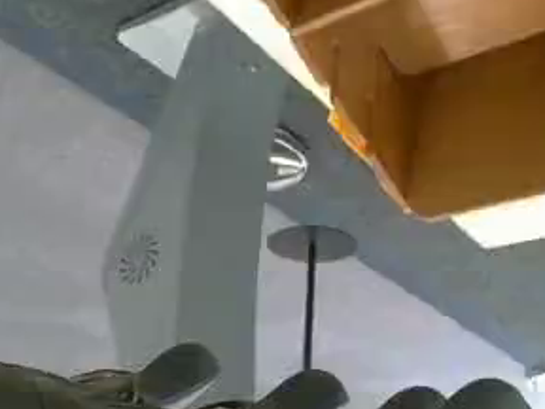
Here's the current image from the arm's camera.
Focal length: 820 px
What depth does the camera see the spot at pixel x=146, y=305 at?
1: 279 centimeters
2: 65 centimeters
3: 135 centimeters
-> 3
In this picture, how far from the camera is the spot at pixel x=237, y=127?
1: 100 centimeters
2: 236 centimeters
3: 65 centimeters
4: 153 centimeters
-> 4
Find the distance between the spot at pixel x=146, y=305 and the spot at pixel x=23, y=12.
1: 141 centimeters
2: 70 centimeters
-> 2
